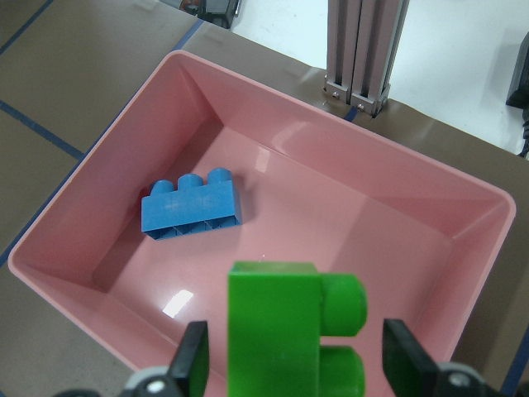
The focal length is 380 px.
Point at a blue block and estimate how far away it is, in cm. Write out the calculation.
Position in the image: (199, 207)
Edge pixels: (141, 212), (237, 194)
Size in pixels = √((237 - 141)² + (212 - 194)²) = 98 px
Actual size ≈ 9.6 cm
Depth = focal length · actual size / size in pixels = 380 · 9.6 / 98 = 37.2 cm
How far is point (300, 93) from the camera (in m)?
0.432
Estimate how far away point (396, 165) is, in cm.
30.5
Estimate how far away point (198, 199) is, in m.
0.372
